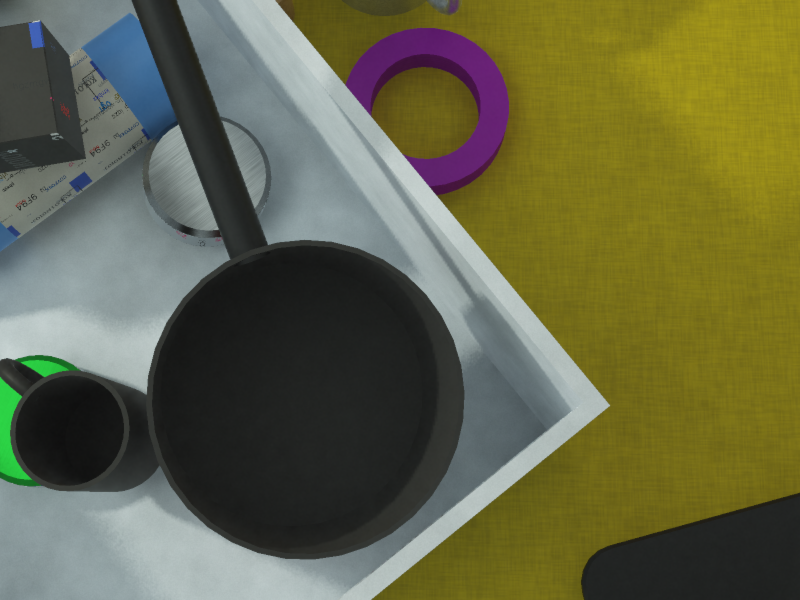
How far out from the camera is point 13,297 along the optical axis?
33.01 inches

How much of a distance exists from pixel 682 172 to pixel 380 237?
217 millimetres

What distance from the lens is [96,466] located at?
77.7 centimetres

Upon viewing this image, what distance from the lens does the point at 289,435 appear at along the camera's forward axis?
0.740m

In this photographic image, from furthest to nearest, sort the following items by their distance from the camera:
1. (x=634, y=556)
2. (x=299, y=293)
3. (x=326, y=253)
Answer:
(x=634, y=556)
(x=299, y=293)
(x=326, y=253)

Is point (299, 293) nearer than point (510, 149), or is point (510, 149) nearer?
point (299, 293)

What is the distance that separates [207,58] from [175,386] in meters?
0.265

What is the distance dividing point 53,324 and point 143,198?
0.348 ft

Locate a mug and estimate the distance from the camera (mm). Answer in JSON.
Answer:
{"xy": [79, 430], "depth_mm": 781}

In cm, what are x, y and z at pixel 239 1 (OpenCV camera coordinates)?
(-9.7, -18.0, 73.9)

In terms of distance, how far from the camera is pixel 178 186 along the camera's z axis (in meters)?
0.806

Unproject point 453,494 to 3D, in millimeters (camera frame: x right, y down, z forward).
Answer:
(36, 129, 812)

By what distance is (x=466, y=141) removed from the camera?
0.862 m

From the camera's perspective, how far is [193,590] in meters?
0.800

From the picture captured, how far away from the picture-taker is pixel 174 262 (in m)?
0.843

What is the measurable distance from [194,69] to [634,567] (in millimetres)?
423

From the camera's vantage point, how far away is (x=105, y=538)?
0.807m

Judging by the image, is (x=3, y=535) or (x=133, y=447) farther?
(x=3, y=535)
